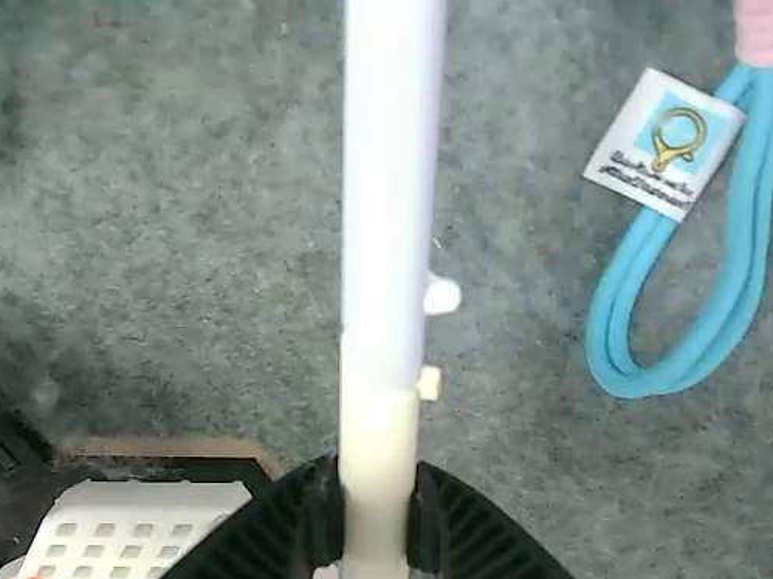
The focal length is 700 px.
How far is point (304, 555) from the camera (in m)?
0.112
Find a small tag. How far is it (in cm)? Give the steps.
Pixel: (663, 147)
Opposite edges: (615, 120), (715, 170)
Size in pixels = sqrt((715 - 615)^2 + (170 - 120)^2) = 112 px
Physical size ≈ 2.9 cm
Distance from the camera = focal length * physical size / size in pixels = 700 * 2.9 / 112 = 18.1 cm
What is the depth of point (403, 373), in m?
0.115
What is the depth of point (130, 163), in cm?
18.0
